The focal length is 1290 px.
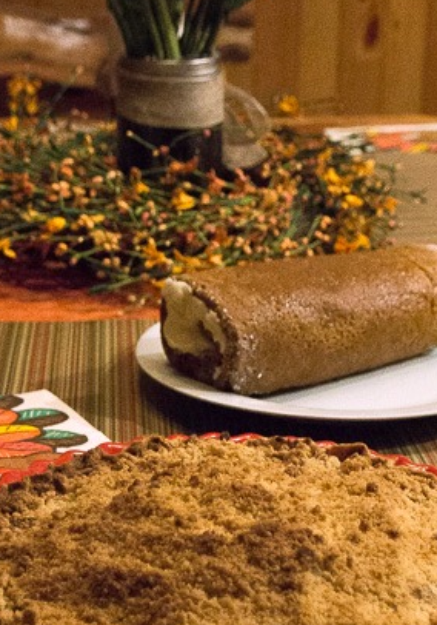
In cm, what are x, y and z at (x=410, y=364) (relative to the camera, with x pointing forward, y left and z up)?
(111, -16, -4)

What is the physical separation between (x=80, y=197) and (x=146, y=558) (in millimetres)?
803

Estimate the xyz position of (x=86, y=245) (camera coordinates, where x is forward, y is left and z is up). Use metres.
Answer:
(1.43, 0.15, 0.07)

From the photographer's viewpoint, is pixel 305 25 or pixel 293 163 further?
pixel 305 25

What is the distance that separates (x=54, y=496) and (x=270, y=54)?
276 cm

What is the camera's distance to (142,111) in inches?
57.0

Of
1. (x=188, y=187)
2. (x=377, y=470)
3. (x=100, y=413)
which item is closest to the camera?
(x=377, y=470)

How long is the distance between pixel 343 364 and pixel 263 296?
89 millimetres

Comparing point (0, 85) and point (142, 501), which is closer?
point (142, 501)

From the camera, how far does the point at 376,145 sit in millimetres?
2035

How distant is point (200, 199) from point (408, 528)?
78 centimetres

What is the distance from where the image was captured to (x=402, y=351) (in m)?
1.08

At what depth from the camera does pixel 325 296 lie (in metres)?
1.05

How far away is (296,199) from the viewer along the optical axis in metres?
1.54

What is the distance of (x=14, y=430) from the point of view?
956 millimetres

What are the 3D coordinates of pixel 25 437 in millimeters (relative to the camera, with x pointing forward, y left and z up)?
(942, 141, -92)

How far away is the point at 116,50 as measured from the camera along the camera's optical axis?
6.49ft

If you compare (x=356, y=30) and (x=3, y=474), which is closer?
(x=3, y=474)

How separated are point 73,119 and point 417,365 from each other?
1.06m

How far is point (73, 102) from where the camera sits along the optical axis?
2459 millimetres

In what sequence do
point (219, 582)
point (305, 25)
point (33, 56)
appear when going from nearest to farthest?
point (219, 582), point (33, 56), point (305, 25)

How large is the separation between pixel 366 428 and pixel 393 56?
2.54 metres

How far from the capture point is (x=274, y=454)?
783mm
